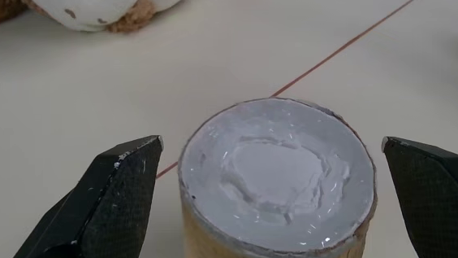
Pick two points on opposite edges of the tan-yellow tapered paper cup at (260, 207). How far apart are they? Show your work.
Real size ≈ 4.7 cm
Opposite edges: (183, 207), (374, 207)
Size in pixels = 374 − 183 = 191 px
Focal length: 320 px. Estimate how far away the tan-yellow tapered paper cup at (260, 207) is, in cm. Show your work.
Depth = focal length × real size ÷ size in pixels = 320 × 4.7 ÷ 191 = 7.9 cm
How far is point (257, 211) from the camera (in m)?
0.075
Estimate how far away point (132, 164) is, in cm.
7.9
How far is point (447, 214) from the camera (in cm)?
7.0
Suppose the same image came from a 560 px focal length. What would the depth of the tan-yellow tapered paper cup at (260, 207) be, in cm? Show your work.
Depth = focal length × real size ÷ size in pixels = 560 × 4.7 ÷ 191 = 13.8 cm
